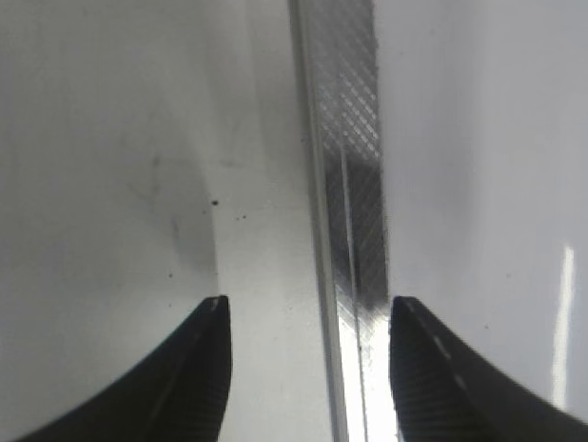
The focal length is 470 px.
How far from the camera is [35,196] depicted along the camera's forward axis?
0.126m

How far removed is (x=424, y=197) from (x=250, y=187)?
5.0cm

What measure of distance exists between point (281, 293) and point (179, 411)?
0.220 feet

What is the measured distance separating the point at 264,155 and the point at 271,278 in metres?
0.037

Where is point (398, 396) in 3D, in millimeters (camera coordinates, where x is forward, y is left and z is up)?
(111, -24, -41)

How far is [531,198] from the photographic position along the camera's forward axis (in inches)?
5.46

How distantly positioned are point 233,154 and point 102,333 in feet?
0.215

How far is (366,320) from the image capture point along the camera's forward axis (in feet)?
0.469

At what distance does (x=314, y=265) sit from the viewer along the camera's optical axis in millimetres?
141

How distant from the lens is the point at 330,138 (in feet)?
0.423

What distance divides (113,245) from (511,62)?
0.396ft

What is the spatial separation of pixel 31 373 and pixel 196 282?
0.180ft

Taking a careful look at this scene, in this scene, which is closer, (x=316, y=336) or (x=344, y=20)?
(x=344, y=20)

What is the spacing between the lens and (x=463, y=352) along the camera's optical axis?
89 millimetres

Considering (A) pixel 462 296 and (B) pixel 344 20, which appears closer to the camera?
(B) pixel 344 20

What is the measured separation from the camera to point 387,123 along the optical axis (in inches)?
5.01

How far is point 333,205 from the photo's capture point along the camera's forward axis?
0.440 feet

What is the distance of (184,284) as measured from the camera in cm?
13.8

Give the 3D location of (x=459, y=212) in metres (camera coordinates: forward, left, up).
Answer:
(0.137, -0.048, 0.002)

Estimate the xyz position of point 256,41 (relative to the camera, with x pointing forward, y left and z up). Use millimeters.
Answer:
(122, 10, 47)

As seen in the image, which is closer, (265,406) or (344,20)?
(344,20)
